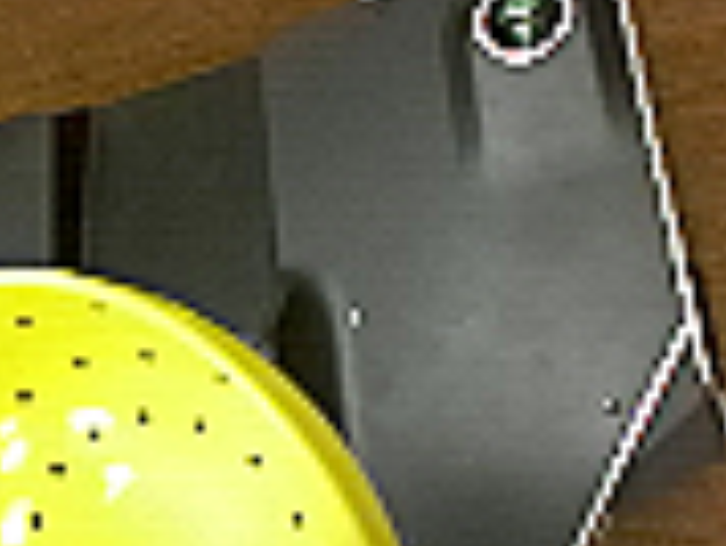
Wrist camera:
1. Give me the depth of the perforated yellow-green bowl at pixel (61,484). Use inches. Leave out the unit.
5.6
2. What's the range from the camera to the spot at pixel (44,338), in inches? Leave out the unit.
5.1
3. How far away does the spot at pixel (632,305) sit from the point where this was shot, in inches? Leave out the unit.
16.4
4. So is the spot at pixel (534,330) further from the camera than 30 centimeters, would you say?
Yes.
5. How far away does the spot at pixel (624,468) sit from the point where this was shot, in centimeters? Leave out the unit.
40.2
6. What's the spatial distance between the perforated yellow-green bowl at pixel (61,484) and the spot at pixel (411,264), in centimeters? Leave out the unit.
32.8
